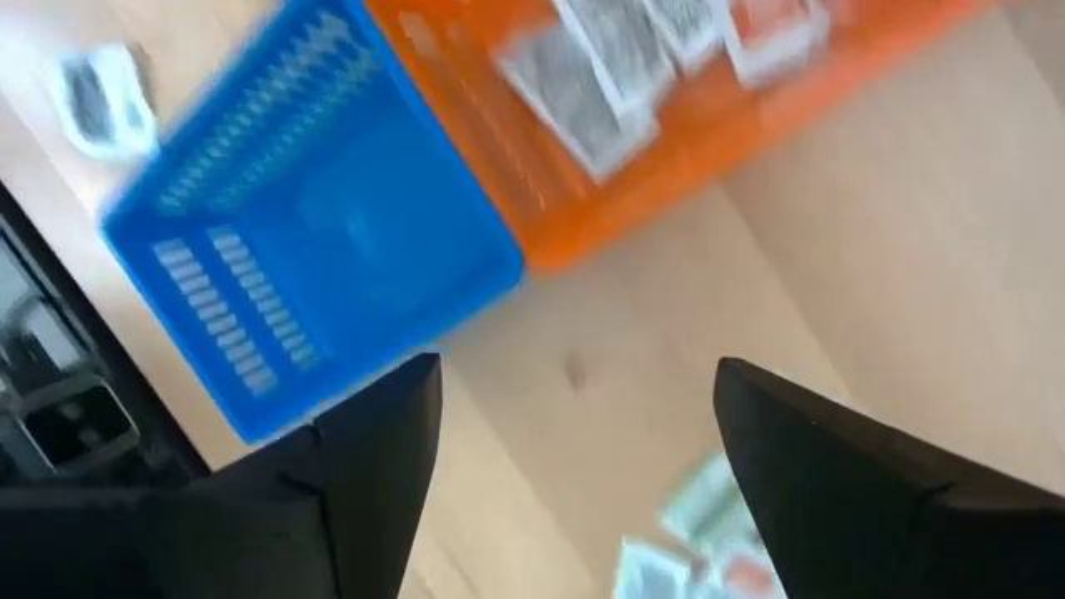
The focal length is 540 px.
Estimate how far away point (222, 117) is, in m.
0.19
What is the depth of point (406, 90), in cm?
16.1
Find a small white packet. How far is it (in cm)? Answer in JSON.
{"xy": [544, 64], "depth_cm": 19.8}
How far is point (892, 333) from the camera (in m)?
0.19
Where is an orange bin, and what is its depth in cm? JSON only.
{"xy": [430, 39], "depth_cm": 17.6}
